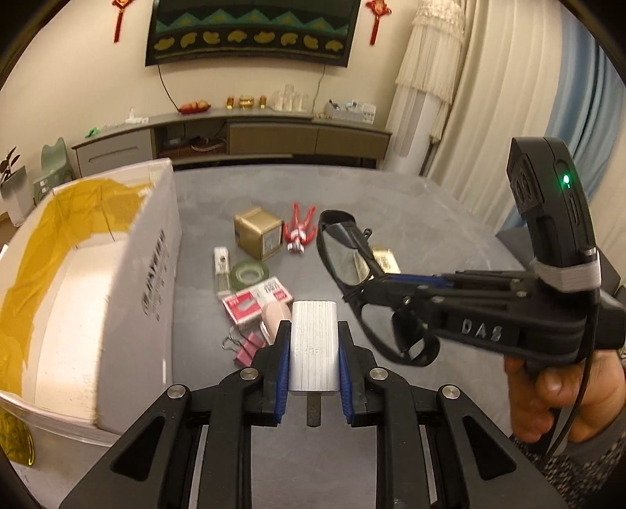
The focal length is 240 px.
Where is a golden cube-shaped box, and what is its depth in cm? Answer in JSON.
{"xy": [259, 231], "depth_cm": 28.9}
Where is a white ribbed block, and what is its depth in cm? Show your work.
Location: (314, 344)
Edges: (290, 346), (338, 346)
Size in the image = 338 - 290 = 48 px
True size ~ 2.0 cm
Distance = focal length * true size / size in the image = 240 * 2.0 / 48 = 10.0 cm
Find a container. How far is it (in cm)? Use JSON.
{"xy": [117, 282], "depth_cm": 11.2}
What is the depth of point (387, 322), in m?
0.27
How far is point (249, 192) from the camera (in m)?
0.45
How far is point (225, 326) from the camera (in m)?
0.24
